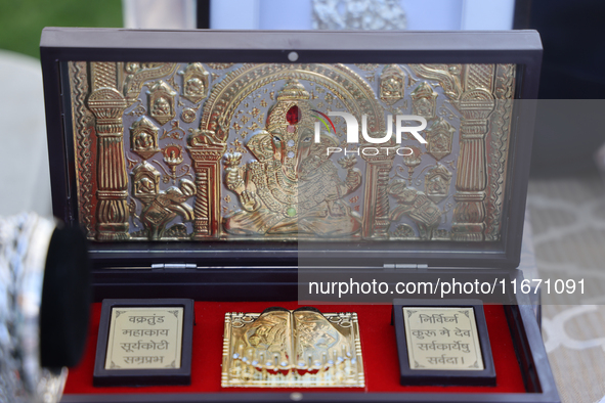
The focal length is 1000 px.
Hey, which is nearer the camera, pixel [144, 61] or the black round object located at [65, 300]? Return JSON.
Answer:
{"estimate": "black round object located at [65, 300]"}
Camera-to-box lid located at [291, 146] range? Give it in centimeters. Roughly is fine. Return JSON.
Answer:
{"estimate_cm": 44}
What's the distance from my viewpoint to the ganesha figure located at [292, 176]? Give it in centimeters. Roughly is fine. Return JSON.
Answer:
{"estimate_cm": 45}
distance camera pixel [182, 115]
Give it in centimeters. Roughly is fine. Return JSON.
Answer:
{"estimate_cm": 44}
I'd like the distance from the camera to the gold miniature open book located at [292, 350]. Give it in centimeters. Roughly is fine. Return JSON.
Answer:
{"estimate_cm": 43}
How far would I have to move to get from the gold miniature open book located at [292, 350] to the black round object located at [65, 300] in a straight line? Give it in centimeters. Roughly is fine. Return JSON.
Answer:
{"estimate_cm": 11}
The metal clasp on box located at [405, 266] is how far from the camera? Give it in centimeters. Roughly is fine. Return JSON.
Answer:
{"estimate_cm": 46}
